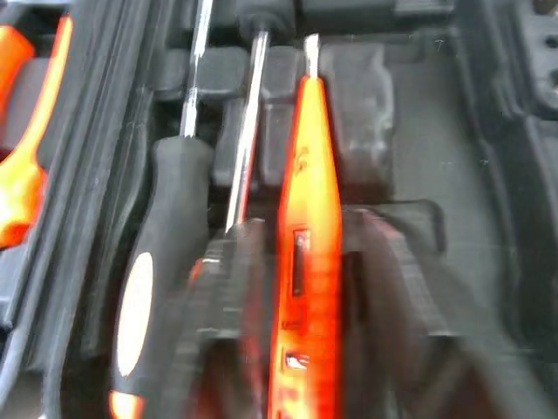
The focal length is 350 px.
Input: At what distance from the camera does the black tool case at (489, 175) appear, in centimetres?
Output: 11.3
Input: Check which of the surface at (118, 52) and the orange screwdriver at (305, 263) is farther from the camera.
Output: surface at (118, 52)
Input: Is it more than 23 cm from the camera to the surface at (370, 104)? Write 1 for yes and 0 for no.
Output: 0
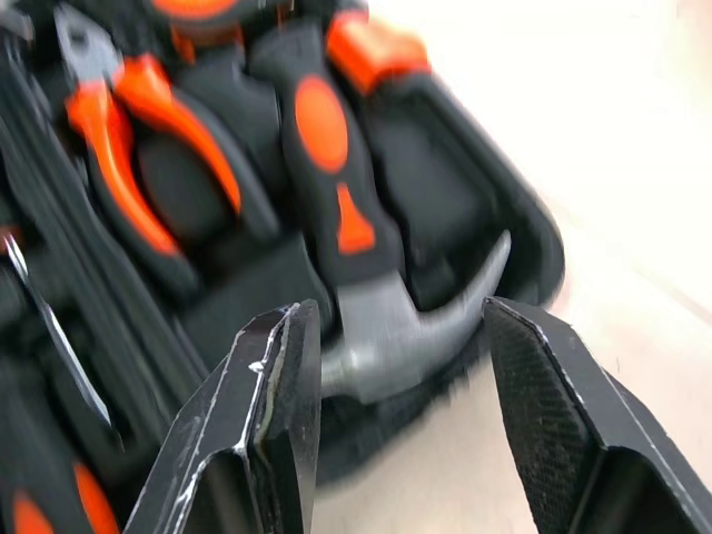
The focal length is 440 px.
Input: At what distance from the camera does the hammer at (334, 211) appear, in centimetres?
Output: 15.7
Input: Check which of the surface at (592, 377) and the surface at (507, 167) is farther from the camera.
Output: surface at (507, 167)
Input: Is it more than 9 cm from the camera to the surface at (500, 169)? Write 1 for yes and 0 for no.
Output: 1
